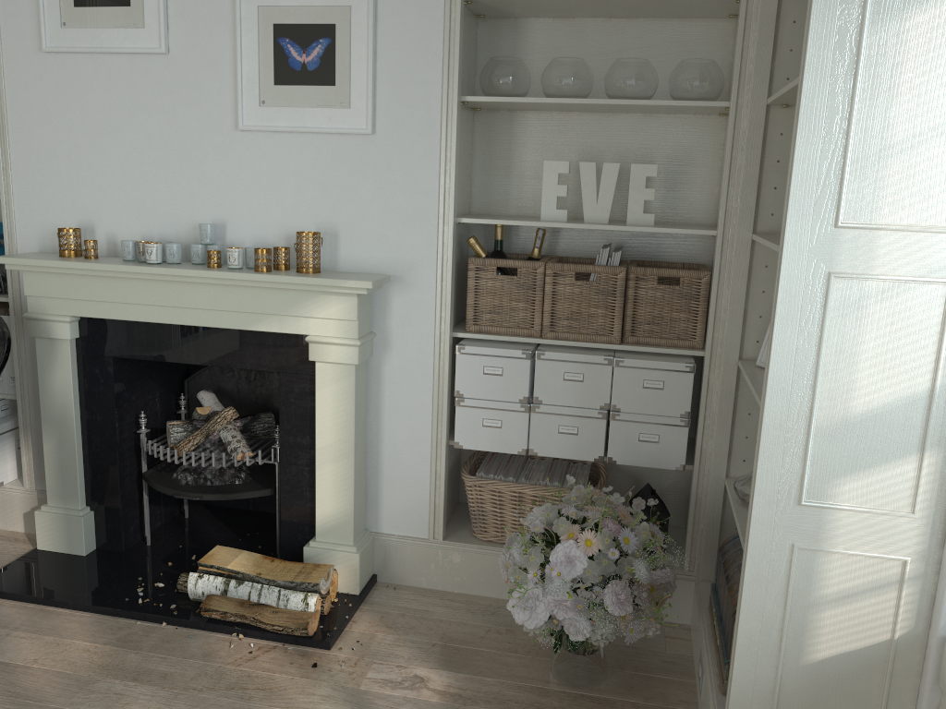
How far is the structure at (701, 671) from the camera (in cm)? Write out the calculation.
Edges: (700, 649), (700, 699)
True size: about 15.0 cm
Size in the image = 699 - 649 = 50 px
Focal length: about 820 px
Depth = focal length * true size / size in the image = 820 * 15.0 / 50 = 246.0 cm
